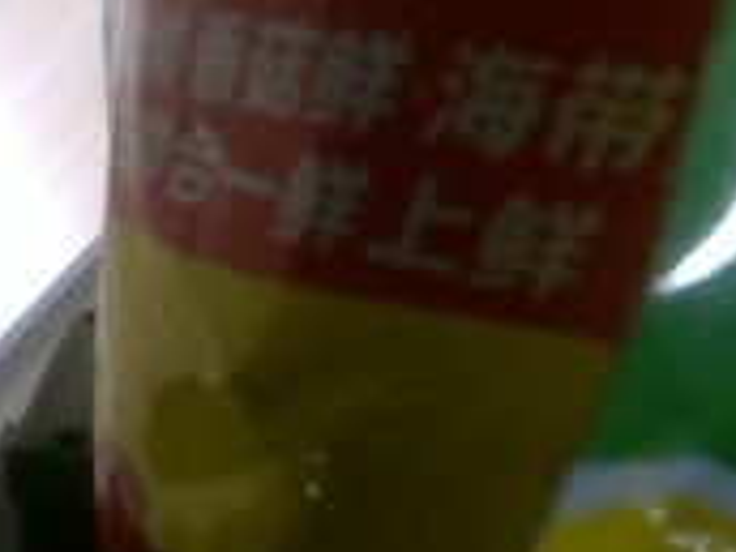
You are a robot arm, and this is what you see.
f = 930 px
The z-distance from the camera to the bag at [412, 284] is 5.1 cm.
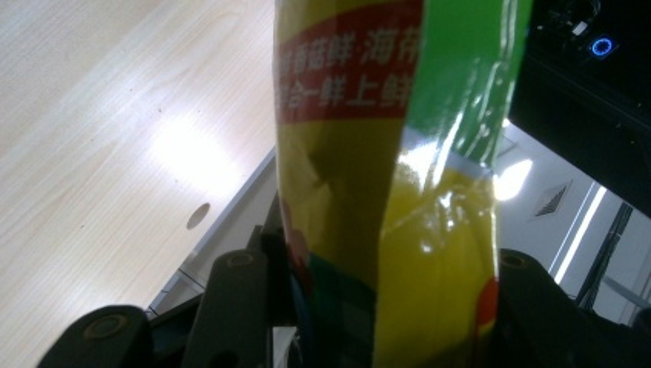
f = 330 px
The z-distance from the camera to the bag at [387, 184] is 5.2 cm.
